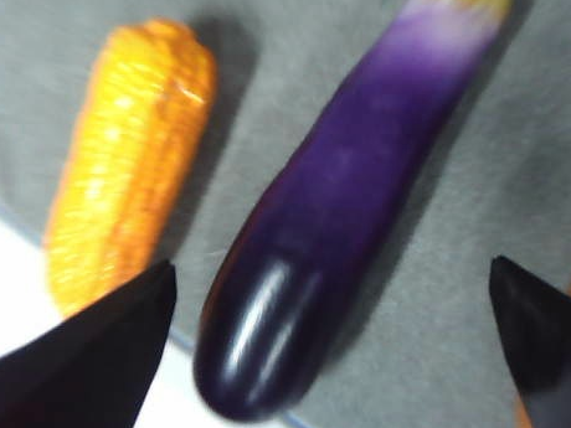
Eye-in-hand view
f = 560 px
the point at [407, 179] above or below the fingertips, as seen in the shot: above
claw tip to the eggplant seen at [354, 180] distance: 6.4cm
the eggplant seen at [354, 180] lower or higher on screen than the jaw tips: higher
